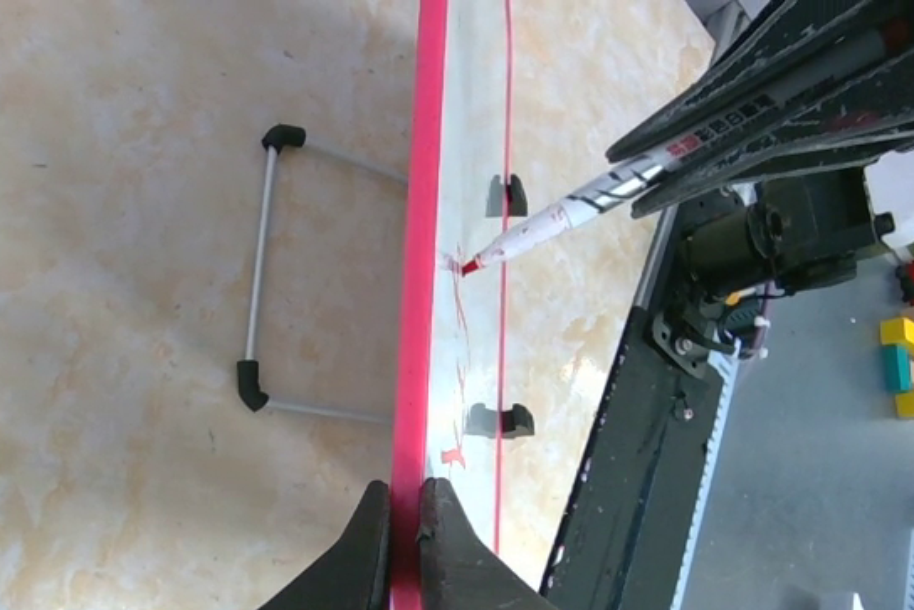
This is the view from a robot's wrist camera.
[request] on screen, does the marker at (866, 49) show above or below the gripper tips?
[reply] above
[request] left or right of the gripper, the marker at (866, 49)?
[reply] right
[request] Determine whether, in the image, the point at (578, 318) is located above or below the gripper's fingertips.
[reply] above
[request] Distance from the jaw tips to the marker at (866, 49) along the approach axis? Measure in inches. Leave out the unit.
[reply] 3.5
